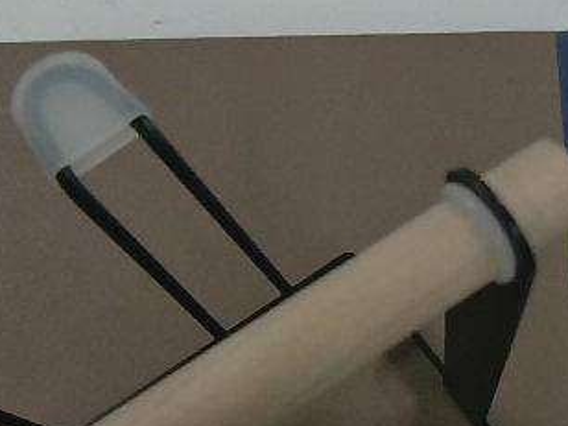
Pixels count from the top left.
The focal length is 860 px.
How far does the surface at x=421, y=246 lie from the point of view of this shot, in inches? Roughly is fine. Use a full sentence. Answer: The surface at x=421, y=246 lies at roughly 5 in from the camera.
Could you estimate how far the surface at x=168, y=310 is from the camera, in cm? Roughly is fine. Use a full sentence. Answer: Relative to the camera, the surface at x=168, y=310 sits at a depth of 31 cm.
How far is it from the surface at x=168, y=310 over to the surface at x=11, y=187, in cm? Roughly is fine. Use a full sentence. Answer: Taking depth into account, the surface at x=168, y=310 and the surface at x=11, y=187 are 8 cm apart.
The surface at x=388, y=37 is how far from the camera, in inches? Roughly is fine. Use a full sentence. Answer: The z-distance from the camera to the surface at x=388, y=37 is 13 in.
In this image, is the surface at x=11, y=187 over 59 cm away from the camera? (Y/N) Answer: N.
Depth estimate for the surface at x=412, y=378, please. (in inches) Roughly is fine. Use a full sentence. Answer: Measured from the camera, the surface at x=412, y=378 is 11 in away.
